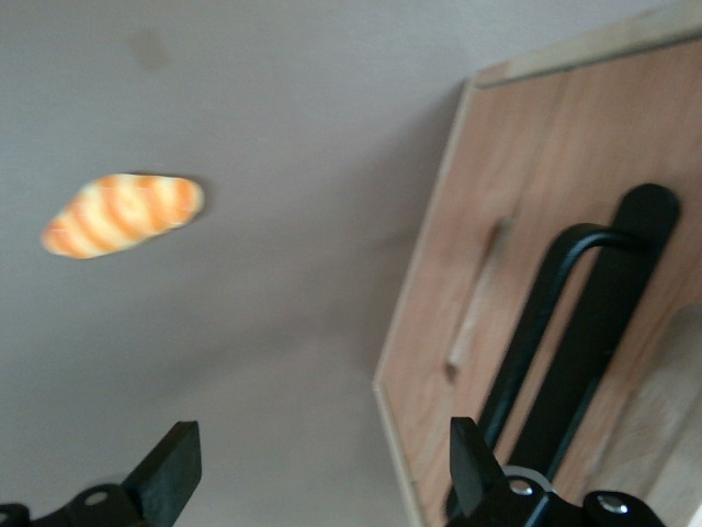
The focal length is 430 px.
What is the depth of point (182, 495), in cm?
13.2
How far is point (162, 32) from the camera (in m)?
0.345
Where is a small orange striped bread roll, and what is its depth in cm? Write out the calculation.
Location: (117, 211)
Edges: (106, 177), (133, 245)
Size in the image = √((133 − 106)² + (245 − 177)²) = 73 px
Actual size ≈ 6.3 cm
Distance = focal length × actual size ÷ size in the image = 430 × 6.3 ÷ 73 = 37.1 cm
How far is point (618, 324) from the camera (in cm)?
17.5
